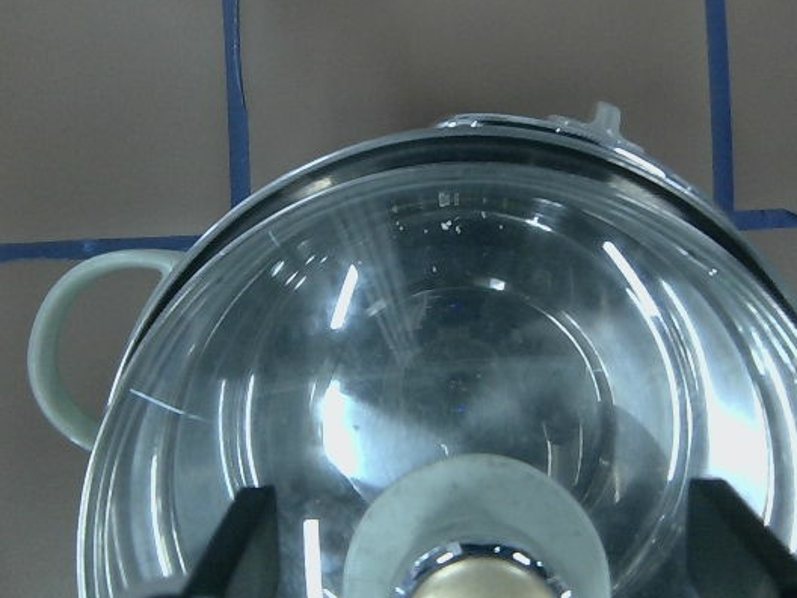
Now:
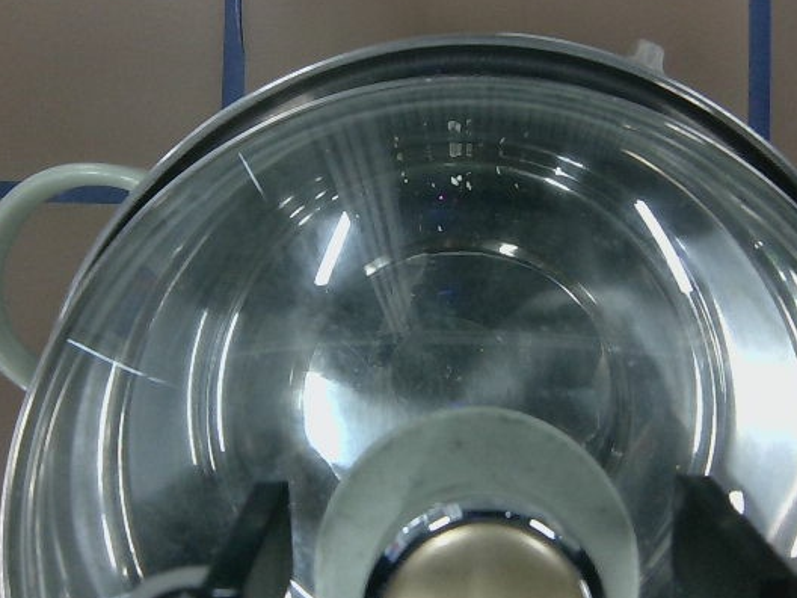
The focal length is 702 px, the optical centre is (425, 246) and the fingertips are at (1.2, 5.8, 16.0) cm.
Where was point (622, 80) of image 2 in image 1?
[580, 158]
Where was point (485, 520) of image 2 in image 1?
[479, 555]
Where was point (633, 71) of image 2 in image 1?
[588, 151]
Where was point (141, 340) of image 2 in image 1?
[184, 386]
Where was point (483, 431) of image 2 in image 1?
[475, 474]
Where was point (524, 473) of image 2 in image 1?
[510, 506]
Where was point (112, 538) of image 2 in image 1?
[164, 551]
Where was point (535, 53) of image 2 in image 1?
[505, 139]
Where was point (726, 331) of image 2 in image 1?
[696, 346]
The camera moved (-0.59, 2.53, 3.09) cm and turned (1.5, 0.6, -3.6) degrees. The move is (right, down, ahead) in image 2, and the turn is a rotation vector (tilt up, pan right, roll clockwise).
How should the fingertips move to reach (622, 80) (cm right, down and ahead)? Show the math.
Match in image 1: (580, 158)
Lens distortion: small
With the camera's turn undone = (580, 158) rotated by (-1.5, -0.6, 3.6) degrees = (577, 186)
Parallax in y = 186 - 80 = 106 px
Pixels from centre = 186 - 246 = -60 px
Depth = (focal length * move down - pixels from centre * move ahead) / parallax = (702 * 2.53 - (-60) * 3.09) / 106 = (1776.06 - (-185.4)) / 106 = 1961.46 / 106 = 18.5 cm
Right of the camera = (x - centre x) * depth / focal length = (622 - 425) * 18.5 / 702 = 5.2 cm
Down from the camera = (y - centre y) * depth / focal length = (80 - 246) * 18.5 / 702 = -4.4 cm
Offset = (right, down, depth) - fingertips = (5.2, -4.4, 18.5) - (1.2, 5.8, 16.0) = (4.0, -10.2, 2.5) cm
Between the fingers? no
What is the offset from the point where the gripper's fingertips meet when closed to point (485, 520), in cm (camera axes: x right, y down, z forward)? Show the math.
Match in image 1: (479, 555)
Lens distortion: small
With the camera's turn undone = (479, 555) rotated by (-1.5, -0.6, 3.6) degrees = (452, 580)
Parallax in y = 580 - 520 = 60 px
Pixels from centre = 580 - 246 = 334 px
Depth = (focal length * move down - pixels from centre * move ahead) / parallax = (702 * 2.53 - 334 * 3.09) / 60 = (1776.06 - 1032.06) / 60 = 744 / 60 = 12.4 cm
Right of the camera = (x - centre x) * depth / focal length = (485 - 425) * 12.4 / 702 = 1.1 cm
Down from the camera = (y - centre y) * depth / focal length = (520 - 246) * 12.4 / 702 = 4.8 cm
Offset = (right, down, depth) - fingertips = (1.1, 4.8, 12.4) - (1.2, 5.8, 16.0) = (-0.1, -1.0, -3.6) cm
Between the fingers? maybe
